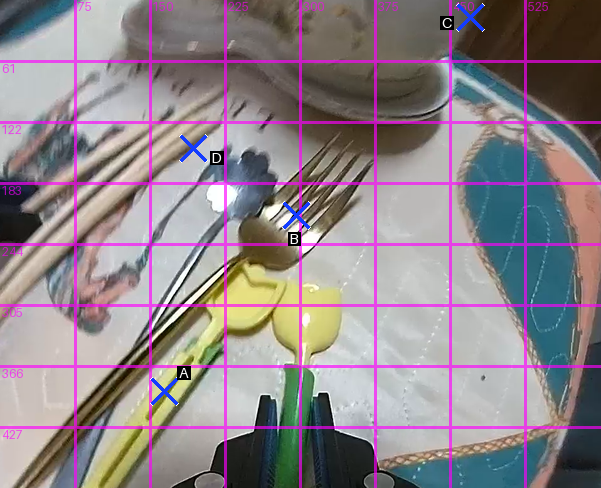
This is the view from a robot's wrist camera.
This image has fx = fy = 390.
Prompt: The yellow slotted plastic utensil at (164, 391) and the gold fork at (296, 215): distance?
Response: I get 8.3 centimetres.

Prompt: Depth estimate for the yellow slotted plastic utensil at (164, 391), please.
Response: The depth is 11.3 centimetres.

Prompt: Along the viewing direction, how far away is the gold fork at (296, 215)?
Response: 15.5 centimetres or so.

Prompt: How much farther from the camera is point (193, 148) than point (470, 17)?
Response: 4.0 centimetres more distance.

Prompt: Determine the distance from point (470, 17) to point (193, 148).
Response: They're about 13.1 centimetres apart.

